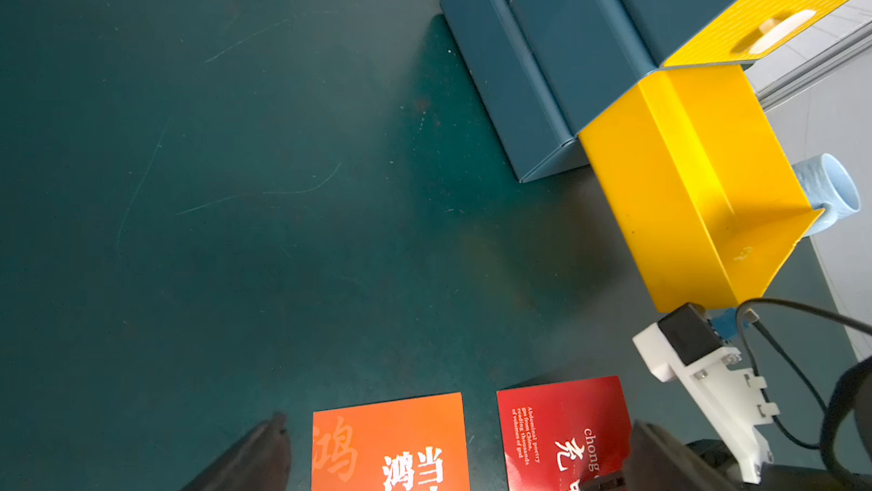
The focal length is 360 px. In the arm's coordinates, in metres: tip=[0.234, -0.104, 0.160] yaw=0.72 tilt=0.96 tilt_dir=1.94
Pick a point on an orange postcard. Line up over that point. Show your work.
Orange postcard: pixel (389, 486)
Spot straight below the gripper: (352, 427)
Error right in the image ≈ 0.026 m
Error up in the image ≈ -0.031 m
Image right, in the arm's axes = (cos(yaw), sin(yaw)) = (cos(0.72), sin(0.72)) = (0.752, 0.659)
Image up, in the arm's axes = (-sin(yaw), cos(yaw)) = (-0.659, 0.752)
Move = error right × image right + error up × image up = 0.026 × (0.752, 0.659) + (-0.031) × (-0.659, 0.752) = (0.040, -0.006) m
New position = tip + move = (0.234, -0.104) + (0.040, -0.006) = (0.274, -0.110) m
Distance to move = √(0.040² + (-0.006)²) = 0.040 m
Lined up already (within 0.02 m)? 0.040 ≥ 0.02, so no
